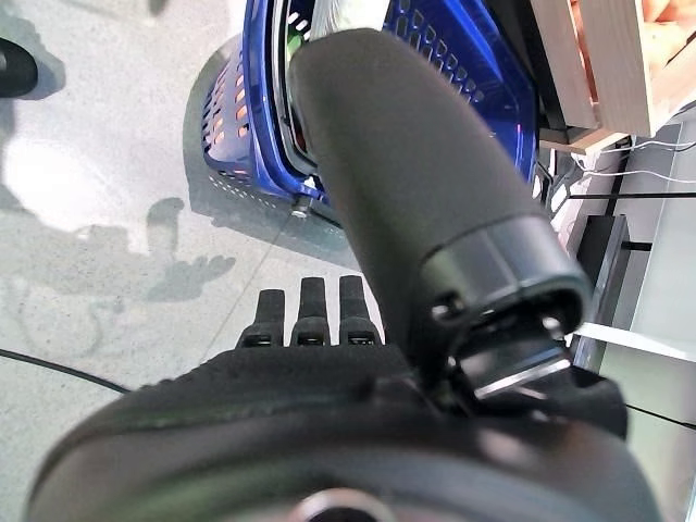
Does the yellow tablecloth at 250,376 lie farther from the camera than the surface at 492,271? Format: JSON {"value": null}
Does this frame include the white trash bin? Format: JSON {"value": false}
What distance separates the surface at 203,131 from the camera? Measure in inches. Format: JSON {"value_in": 19.1}
